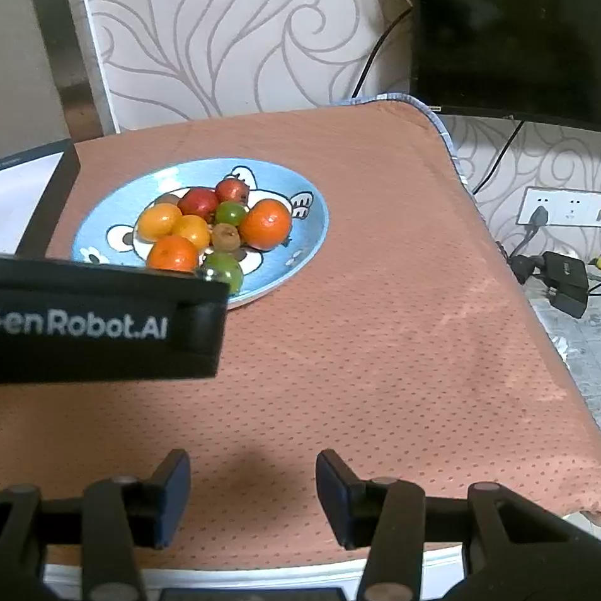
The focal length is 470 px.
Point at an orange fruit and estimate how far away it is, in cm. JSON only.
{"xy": [264, 227], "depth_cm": 34.1}
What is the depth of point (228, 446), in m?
0.258
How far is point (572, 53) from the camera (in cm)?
47.2
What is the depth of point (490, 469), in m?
0.224
